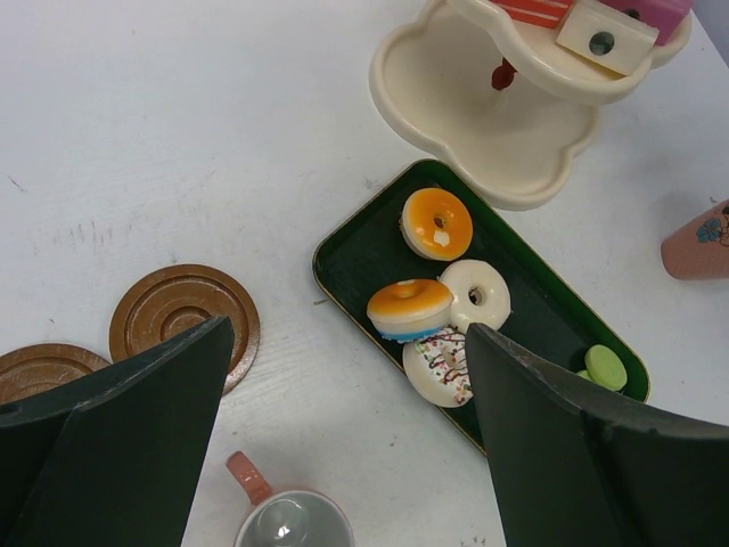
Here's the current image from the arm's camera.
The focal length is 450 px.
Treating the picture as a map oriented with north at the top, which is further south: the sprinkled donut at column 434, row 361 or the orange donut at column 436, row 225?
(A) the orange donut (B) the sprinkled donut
B
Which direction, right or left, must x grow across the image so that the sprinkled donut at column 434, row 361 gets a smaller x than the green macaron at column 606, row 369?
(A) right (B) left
A
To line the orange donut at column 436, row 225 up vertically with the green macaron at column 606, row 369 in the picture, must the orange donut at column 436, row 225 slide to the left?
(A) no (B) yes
A
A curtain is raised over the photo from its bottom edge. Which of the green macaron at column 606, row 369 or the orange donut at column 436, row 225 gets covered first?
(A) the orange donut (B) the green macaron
B
